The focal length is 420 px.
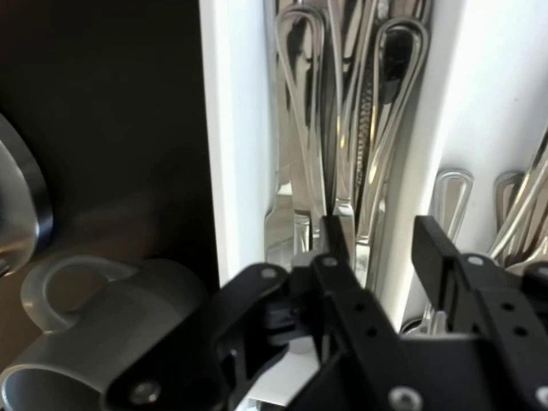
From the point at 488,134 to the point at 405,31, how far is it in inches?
2.58

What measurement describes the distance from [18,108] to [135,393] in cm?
25.9

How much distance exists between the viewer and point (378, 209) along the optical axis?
0.217 meters

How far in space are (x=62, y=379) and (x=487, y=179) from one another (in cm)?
26.9

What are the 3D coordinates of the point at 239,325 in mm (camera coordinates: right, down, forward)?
(-8, 28, 99)

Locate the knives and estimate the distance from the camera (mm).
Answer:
[345,176], 211 mm

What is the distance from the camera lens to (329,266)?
124 mm

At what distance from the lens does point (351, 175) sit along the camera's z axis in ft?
0.689

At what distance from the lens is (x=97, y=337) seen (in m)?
0.226

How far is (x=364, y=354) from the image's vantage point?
7.9 centimetres

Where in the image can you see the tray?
(238, 142)

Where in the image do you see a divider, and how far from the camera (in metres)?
(425, 166), 0.180 metres

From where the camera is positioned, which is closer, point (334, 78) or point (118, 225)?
point (334, 78)

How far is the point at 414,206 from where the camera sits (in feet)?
0.639

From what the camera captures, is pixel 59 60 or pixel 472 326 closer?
pixel 472 326

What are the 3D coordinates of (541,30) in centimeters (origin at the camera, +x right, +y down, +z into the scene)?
(11.3, -7.4, 16.9)

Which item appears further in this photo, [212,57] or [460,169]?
[460,169]

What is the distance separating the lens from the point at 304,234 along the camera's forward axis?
244mm

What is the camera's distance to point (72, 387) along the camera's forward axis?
0.872 feet

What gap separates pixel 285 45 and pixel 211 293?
0.187 m
